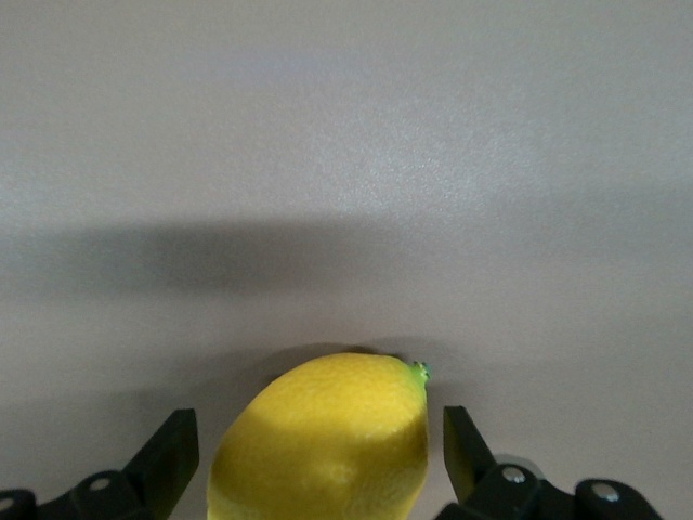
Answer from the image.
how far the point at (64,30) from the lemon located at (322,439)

About 17.1 cm, straight-line.

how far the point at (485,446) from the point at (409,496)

About 3.4 cm, straight-line.

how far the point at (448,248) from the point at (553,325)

About 5.7 cm, straight-line.

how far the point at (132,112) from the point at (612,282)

About 20.5 cm, straight-line.

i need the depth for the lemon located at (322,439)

The camera is 12.7 cm from the lemon located at (322,439).

